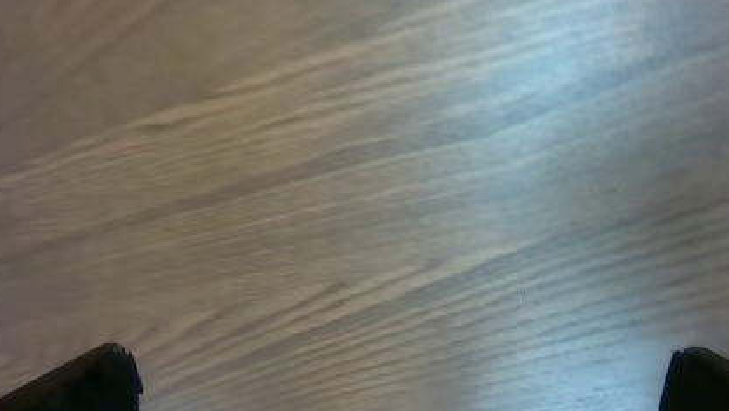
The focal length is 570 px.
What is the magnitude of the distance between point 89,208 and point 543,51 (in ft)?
1.306

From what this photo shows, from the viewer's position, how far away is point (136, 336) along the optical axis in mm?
509

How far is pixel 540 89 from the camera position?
345mm

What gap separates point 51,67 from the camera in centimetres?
49.6

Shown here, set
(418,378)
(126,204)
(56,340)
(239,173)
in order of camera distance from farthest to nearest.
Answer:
(56,340) > (126,204) > (239,173) > (418,378)

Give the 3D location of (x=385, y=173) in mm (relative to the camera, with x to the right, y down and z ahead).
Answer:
(15, -23, 394)

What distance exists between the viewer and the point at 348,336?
42.8 centimetres

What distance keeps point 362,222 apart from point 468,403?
0.147m

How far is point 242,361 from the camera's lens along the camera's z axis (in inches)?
18.48

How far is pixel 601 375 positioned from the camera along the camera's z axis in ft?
1.189

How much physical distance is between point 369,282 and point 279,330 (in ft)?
0.292

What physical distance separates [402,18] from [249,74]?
0.125 metres

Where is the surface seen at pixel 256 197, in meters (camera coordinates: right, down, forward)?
(-0.081, -0.007, 0.438)

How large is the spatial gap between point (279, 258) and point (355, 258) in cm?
6.4

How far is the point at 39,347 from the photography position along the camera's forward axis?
55.8cm

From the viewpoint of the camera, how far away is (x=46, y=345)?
554 millimetres

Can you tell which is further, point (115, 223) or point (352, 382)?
point (115, 223)

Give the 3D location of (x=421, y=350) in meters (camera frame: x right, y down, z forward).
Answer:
(0.042, 0.103, 0.408)

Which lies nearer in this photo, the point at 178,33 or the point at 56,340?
the point at 178,33

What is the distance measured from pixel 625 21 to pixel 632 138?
70mm

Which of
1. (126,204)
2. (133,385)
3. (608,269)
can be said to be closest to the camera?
(133,385)

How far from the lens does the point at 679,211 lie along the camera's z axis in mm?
327

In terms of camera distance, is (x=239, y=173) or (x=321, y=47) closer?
(x=321, y=47)
